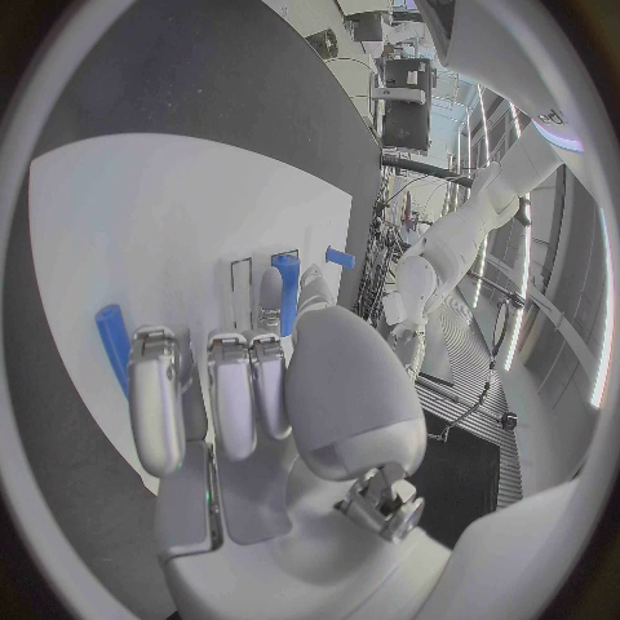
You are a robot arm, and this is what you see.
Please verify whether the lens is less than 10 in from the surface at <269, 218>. yes
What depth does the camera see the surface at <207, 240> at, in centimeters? 10.1 cm
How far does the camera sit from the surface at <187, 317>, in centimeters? 10.1 cm
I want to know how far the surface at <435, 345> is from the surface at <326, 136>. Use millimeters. 812 mm
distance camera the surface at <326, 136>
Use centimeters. 18.4 cm
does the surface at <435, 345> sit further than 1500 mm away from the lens no
